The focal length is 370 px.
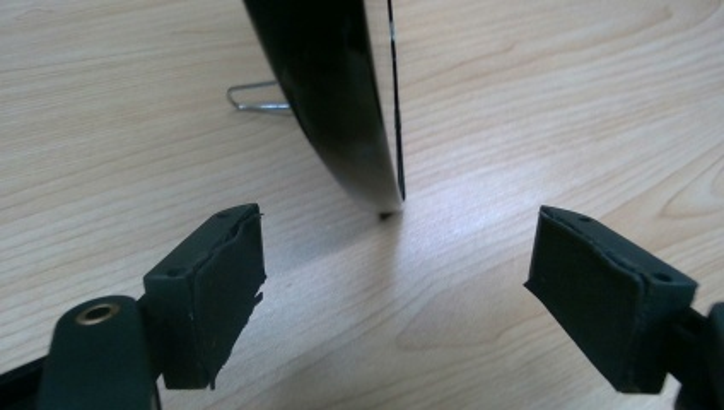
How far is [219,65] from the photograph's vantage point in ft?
0.69

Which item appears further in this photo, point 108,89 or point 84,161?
point 108,89

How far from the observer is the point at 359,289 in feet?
0.45

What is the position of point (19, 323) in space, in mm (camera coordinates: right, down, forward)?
(-118, 41, 127)

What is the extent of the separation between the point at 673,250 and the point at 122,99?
0.868 feet

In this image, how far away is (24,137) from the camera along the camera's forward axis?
0.17 m

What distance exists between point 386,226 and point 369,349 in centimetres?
4.9

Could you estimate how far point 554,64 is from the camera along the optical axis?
0.22 m

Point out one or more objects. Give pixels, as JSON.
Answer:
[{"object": "wire stand", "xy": [255, 96]}]

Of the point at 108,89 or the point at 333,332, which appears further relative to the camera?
the point at 108,89

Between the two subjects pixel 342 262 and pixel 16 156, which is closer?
pixel 342 262

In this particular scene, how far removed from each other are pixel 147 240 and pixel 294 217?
0.06 meters

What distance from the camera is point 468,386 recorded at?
0.12m

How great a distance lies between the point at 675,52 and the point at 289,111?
0.24 m

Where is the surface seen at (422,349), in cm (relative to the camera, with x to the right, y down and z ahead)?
(2.0, 4.9, 12.6)

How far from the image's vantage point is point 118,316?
0.06m

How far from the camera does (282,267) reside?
0.465 ft

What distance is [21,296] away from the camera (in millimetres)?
132
